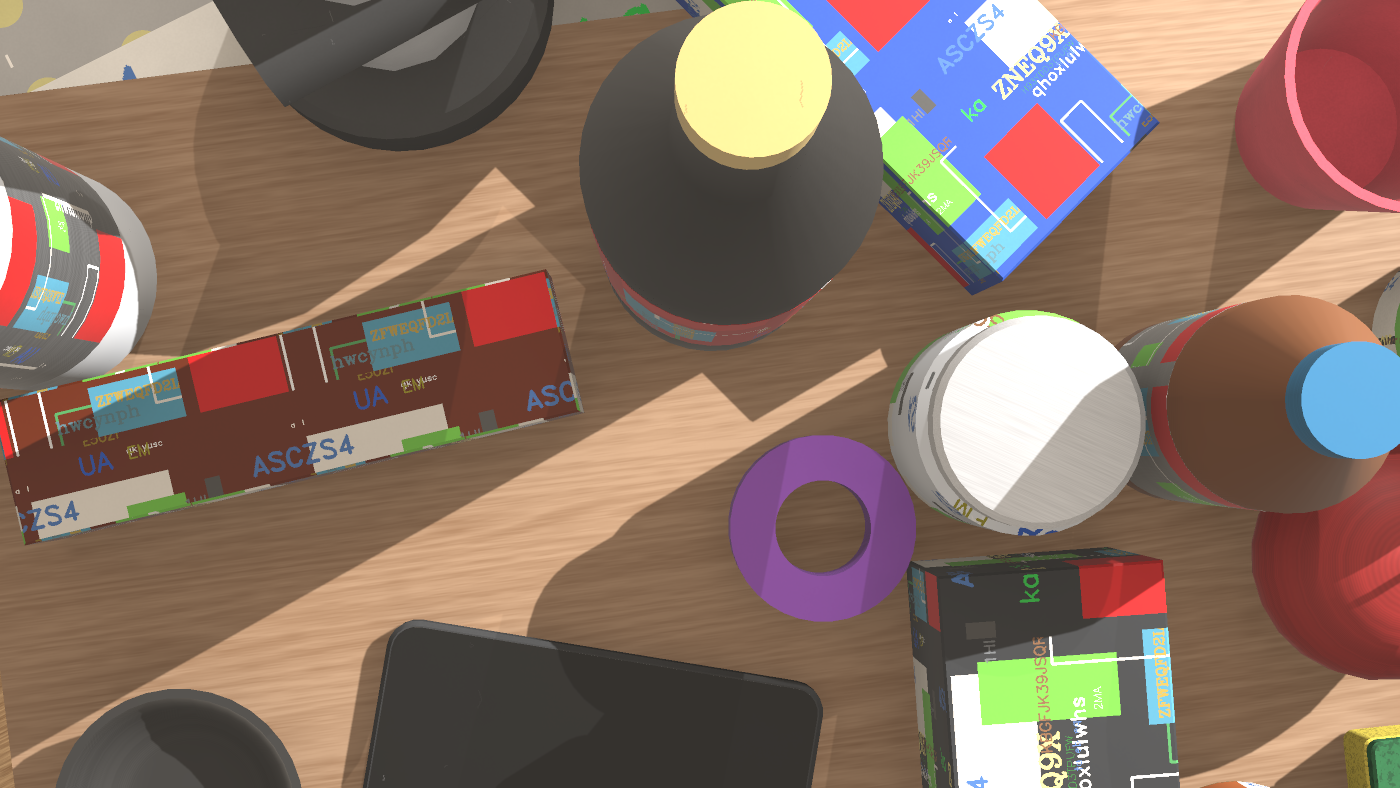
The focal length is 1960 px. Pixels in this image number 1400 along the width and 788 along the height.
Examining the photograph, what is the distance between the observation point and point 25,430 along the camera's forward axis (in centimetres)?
63.2

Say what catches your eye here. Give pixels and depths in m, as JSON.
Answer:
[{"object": "box", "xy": [287, 407], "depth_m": 0.634}, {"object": "bottle", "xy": [728, 174], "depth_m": 0.403}]

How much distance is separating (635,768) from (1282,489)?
0.241 metres

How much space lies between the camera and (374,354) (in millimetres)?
635

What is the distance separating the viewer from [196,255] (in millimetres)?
671

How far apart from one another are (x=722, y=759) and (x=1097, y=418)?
18.1 cm

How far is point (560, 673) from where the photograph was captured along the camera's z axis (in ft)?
2.171

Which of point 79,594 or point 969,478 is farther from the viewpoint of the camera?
point 79,594

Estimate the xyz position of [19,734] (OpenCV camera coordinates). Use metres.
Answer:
(-0.231, 0.116, 0.666)

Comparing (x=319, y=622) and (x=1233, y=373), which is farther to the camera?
(x=319, y=622)

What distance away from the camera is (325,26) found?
0.537 m

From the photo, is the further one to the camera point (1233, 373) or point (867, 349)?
point (867, 349)

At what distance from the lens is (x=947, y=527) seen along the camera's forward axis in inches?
26.53

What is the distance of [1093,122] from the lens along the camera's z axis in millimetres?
616

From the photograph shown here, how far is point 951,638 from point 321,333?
0.223 meters

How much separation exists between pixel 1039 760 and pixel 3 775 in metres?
1.165

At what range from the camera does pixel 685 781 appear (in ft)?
2.171

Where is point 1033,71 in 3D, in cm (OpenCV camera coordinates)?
(10.5, -10.1, 61.6)
